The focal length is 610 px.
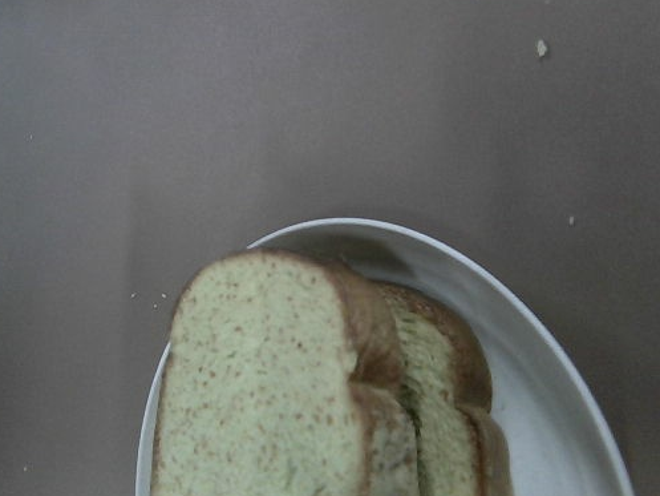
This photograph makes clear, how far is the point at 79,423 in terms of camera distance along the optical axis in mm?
359

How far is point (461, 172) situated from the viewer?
0.218 meters

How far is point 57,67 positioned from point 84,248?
15.2 centimetres

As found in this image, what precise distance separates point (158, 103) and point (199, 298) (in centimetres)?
17.8

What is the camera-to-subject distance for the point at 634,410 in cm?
17.5

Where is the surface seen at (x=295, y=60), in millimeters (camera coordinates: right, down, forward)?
(-16, -86, 280)

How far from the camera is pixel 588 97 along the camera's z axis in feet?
0.634

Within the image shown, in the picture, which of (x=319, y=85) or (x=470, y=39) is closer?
(x=470, y=39)

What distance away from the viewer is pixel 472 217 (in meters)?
0.214

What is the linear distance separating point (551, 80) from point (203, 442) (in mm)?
161

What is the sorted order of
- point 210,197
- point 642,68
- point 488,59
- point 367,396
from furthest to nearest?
point 210,197 > point 488,59 > point 642,68 > point 367,396

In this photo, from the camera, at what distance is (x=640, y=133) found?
0.183m

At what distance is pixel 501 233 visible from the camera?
206mm

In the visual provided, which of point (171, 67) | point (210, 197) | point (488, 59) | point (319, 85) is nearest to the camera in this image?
point (488, 59)

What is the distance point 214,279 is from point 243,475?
6.5 centimetres

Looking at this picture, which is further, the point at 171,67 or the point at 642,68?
the point at 171,67

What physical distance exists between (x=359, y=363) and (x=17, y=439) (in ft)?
1.115

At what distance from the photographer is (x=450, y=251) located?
0.612 ft

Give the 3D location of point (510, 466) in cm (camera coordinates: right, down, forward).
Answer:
(5.5, 6.6, 19.0)

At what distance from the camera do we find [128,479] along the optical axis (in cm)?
32.1

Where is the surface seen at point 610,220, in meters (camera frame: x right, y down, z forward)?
(0.083, -0.008, 0.185)

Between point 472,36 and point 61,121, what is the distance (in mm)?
315
